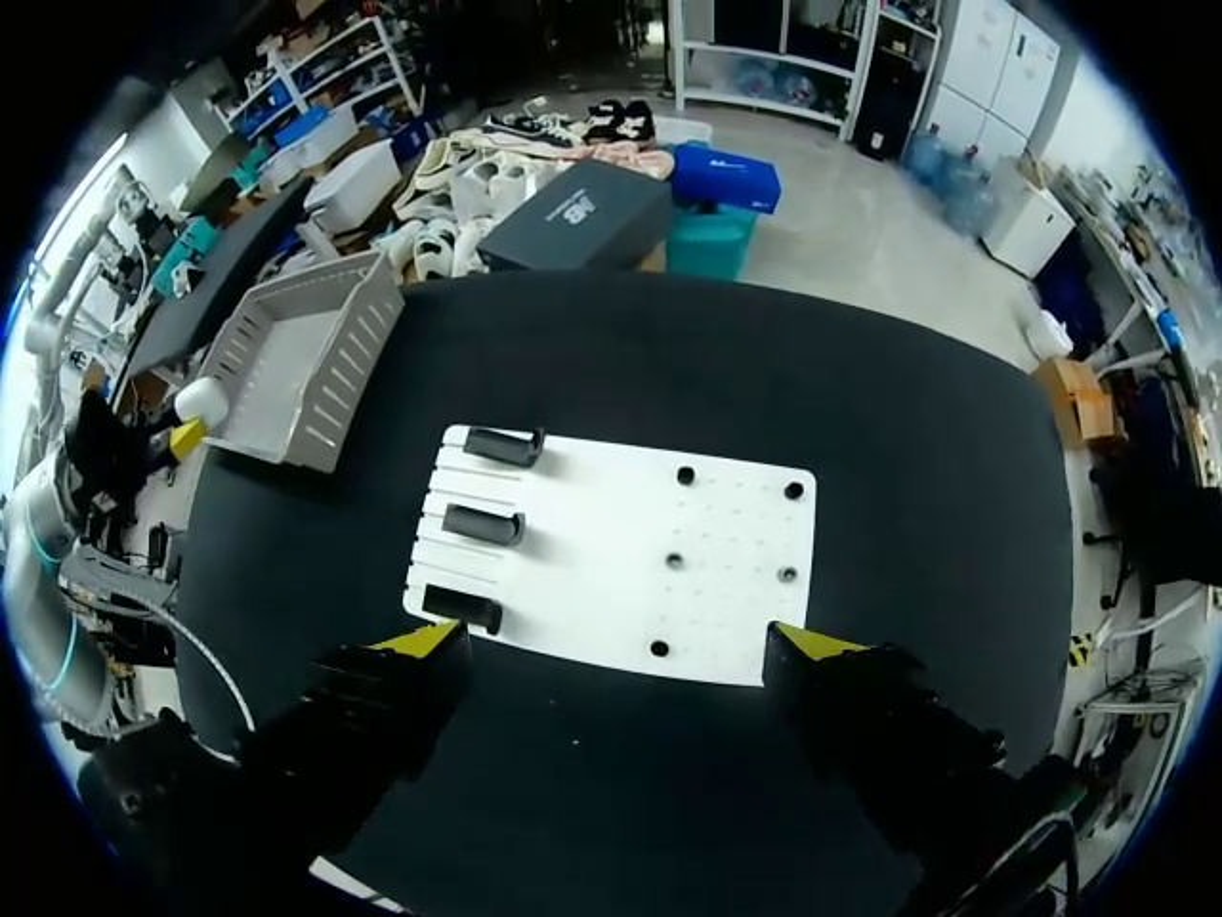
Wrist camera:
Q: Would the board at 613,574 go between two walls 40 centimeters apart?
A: Yes.
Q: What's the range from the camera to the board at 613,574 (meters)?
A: The board at 613,574 sits about 0.271 meters away.
